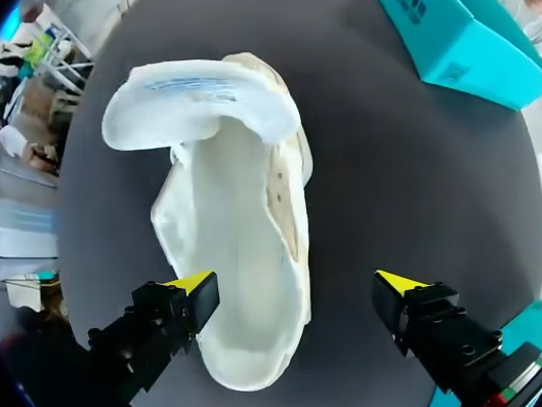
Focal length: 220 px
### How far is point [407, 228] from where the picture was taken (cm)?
Around 19.9 centimetres

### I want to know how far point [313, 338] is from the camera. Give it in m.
Around 0.195 metres

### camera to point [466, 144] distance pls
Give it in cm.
Around 19.9 centimetres

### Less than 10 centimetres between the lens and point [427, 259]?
Nope

